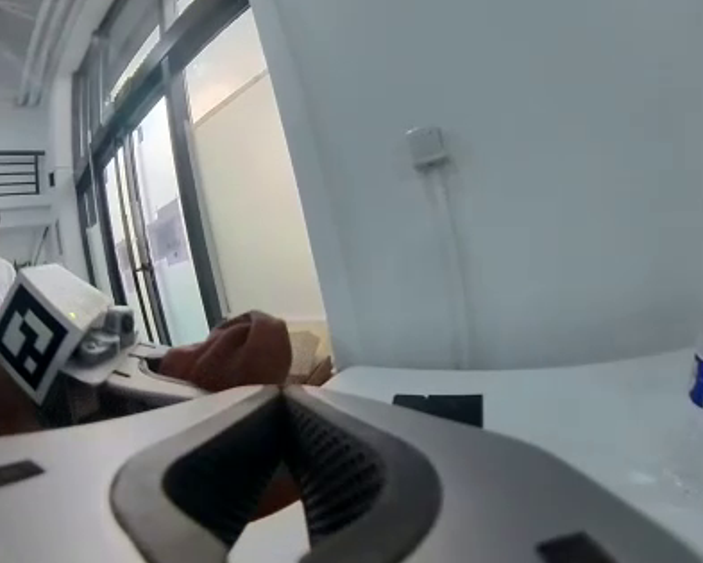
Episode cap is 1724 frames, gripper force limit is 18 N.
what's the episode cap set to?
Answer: 1724 frames
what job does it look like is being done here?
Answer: Someone seems to be using hand-held grippers at a white table, but the exact task isn't clear.
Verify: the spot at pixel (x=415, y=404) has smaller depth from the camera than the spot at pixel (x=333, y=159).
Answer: yep
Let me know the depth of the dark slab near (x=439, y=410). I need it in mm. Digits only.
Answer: 346
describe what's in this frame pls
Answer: A wide-angle view past gripper jaws shows a white table against a pale wall, with a hand, another device carrying a black-and-white marker, and tall dark-framed windows on the left.
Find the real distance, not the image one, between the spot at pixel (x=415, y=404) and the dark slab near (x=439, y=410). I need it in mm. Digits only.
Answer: 31
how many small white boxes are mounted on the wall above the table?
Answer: There is one white box on the wall.
